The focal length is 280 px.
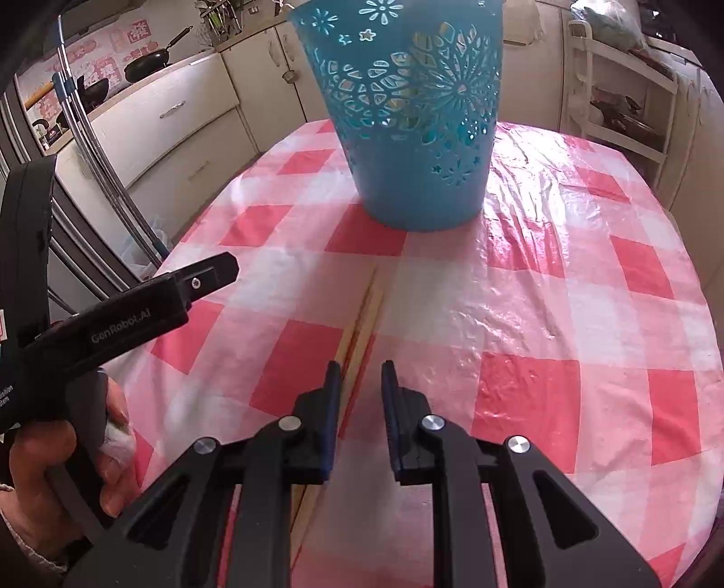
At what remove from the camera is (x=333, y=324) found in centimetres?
15.4

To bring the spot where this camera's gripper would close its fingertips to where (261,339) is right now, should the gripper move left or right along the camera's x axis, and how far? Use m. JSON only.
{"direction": "left", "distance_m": 0.060}

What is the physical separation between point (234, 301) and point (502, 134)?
33.9 centimetres

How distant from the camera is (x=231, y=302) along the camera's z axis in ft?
0.59

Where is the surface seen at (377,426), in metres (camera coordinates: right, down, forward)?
(0.007, 0.055, 0.116)

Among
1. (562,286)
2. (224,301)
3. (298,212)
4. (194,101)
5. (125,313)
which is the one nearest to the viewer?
(125,313)

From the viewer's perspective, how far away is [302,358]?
5.68 inches

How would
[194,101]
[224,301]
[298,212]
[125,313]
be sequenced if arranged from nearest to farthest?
[125,313], [224,301], [298,212], [194,101]

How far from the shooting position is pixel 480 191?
0.17m

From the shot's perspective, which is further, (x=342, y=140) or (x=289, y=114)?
(x=289, y=114)

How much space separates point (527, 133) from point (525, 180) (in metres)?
0.13

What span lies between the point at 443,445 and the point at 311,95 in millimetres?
1340

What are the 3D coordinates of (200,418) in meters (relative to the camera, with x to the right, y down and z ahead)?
(-0.093, 0.066, 0.131)

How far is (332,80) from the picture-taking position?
0.362 feet

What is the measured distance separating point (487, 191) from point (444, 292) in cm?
11.3

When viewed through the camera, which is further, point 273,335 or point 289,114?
point 289,114

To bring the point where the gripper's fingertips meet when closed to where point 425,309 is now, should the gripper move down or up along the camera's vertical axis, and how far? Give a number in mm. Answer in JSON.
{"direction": "up", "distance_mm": 33}

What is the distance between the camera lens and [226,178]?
3.933 feet

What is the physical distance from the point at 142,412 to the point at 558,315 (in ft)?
0.88

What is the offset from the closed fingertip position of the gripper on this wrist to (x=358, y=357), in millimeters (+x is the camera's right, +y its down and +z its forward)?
(-3, -9, 9)

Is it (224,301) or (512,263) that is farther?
(224,301)

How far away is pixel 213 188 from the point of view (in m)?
1.14

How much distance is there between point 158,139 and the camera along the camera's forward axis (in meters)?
0.74

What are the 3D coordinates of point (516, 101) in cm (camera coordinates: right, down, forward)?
(56.7, -73.5, 69.9)

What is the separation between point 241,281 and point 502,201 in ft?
0.69

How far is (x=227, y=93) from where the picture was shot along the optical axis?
0.96 metres

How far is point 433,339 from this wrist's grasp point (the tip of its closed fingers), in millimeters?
40
